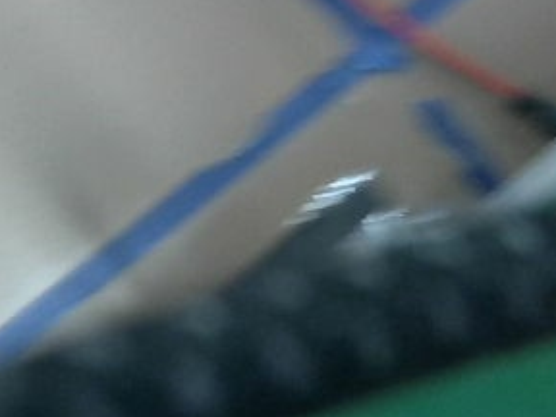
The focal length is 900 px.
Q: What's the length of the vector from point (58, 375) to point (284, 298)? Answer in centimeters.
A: 5.5 cm
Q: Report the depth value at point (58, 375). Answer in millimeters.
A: 194 mm
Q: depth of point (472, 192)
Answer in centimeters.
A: 28.6 cm
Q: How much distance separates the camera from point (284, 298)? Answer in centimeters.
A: 21.2 cm
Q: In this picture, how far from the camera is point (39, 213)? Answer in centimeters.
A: 27.5 cm
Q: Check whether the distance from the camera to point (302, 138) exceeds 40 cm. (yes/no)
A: no
